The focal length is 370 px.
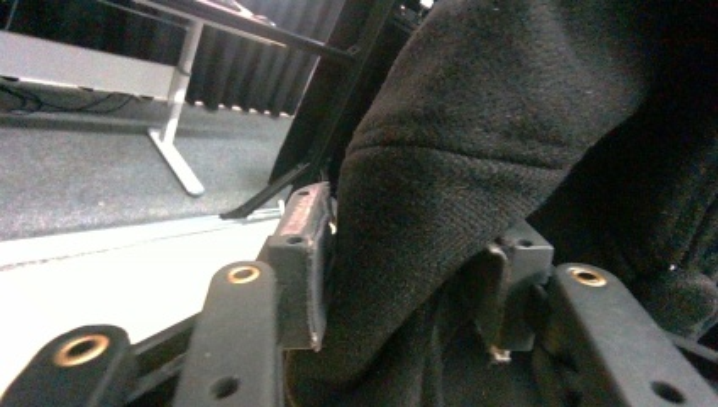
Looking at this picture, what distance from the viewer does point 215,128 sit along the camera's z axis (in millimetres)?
2055

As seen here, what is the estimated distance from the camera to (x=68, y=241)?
1.085 metres

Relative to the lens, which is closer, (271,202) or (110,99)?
(271,202)

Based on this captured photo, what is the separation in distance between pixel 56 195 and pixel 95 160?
0.849 feet

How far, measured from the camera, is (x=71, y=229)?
3.693ft

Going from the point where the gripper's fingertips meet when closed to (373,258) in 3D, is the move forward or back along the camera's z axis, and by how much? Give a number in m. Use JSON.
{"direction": "back", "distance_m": 0.031}

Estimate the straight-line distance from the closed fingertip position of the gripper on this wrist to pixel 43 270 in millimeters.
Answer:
442

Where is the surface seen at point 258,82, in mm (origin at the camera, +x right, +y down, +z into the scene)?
(-619, -745, 2250)

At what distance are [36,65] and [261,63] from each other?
3.715 feet

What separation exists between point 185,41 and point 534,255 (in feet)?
5.496

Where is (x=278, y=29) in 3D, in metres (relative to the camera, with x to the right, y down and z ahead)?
(-0.235, -0.509, 1.070)

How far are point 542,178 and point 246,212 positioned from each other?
151.6 cm

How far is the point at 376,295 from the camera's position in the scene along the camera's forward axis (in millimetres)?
82

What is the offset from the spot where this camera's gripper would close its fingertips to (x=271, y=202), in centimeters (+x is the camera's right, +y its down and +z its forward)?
(-39.7, -1.3, 151.9)

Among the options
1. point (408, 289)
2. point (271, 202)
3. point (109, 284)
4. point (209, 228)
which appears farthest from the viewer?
point (271, 202)

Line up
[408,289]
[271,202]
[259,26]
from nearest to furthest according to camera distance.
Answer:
[408,289]
[259,26]
[271,202]

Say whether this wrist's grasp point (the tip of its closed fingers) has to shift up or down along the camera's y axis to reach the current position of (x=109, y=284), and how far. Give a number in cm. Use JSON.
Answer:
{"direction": "down", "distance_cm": 8.2}

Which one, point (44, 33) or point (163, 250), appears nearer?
point (163, 250)

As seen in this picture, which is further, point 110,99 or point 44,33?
point 110,99

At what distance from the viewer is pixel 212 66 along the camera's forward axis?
6.621 feet

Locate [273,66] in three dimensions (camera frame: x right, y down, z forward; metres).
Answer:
(-0.521, -0.833, 2.233)

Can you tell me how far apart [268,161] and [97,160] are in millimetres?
798

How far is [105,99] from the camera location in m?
1.783

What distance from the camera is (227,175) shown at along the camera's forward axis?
5.717 ft

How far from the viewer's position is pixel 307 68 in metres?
2.371

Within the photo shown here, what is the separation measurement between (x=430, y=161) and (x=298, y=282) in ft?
0.124

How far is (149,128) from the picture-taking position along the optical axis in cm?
176.1
